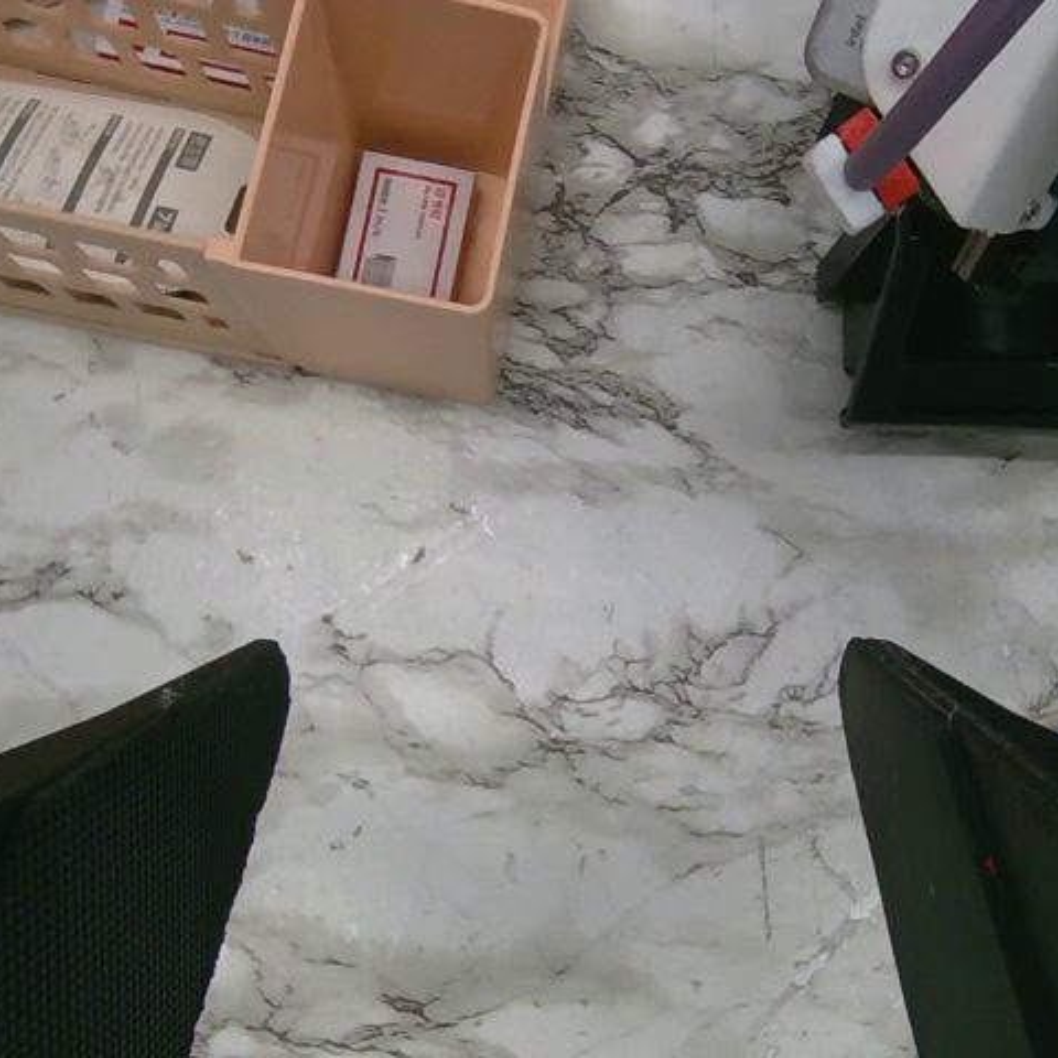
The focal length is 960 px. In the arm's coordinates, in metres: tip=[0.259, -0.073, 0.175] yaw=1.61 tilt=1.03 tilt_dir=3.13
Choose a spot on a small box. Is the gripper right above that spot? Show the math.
Small box: at (404, 243)
Where the gripper would land: (536, 675)
Gap right in the image ≈ -0.046 m
Gap up in the image ≈ 0.138 m
Image right, in the arm's axes = (cos(yaw), sin(yaw)) = (cos(1.61), sin(1.61)) = (-0.039, 0.999)
Image up, in the arm's axes = (-sin(yaw), cos(yaw)) = (-0.999, -0.039)
Move = gap right × image right + gap up × image up = -0.046 × (-0.039, 0.999) + 0.138 × (-0.999, -0.039) = (-0.136, -0.051) m
Target = tip + move = (0.259, -0.073) + (-0.136, -0.051) = (0.123, -0.124) m
Length of the move = √((-0.136)² + (-0.051)²) = 0.145 m
Lined up (within 0.02 m)? 0.145 ≥ 0.02, so no
